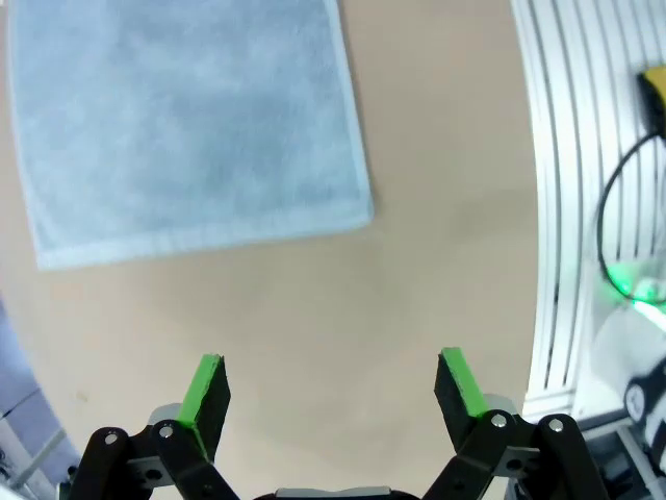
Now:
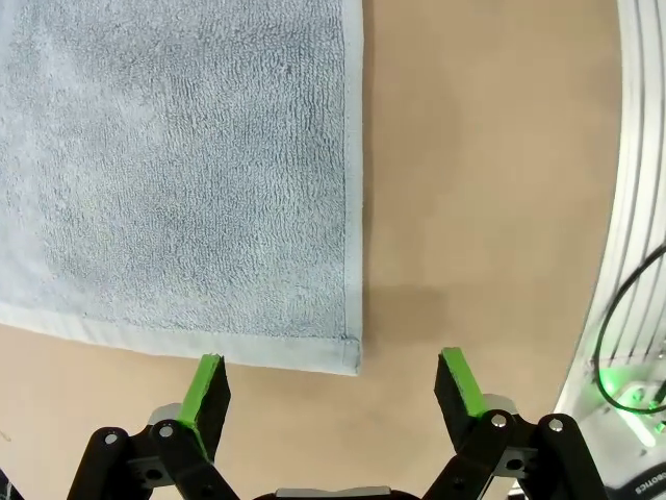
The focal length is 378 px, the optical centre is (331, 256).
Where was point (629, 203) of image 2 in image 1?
[592, 111]
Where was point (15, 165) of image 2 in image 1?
[110, 128]
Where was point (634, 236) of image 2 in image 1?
[606, 139]
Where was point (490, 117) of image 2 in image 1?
[419, 37]
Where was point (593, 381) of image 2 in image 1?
[604, 279]
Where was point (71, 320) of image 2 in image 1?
[156, 236]
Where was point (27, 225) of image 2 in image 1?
[121, 170]
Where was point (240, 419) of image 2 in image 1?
[290, 290]
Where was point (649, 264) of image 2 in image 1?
[626, 161]
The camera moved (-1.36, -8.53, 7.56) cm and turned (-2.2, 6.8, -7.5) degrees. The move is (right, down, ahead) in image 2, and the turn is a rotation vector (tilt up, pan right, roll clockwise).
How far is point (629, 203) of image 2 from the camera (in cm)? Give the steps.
Match in image 1: (592, 111)
Lens distortion: too large to triangulate
Estimated depth ≈ 27.2 cm
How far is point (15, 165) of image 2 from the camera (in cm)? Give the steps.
Match in image 1: (110, 128)
Lens distortion: too large to triangulate
Estimated depth ≈ 15.5 cm
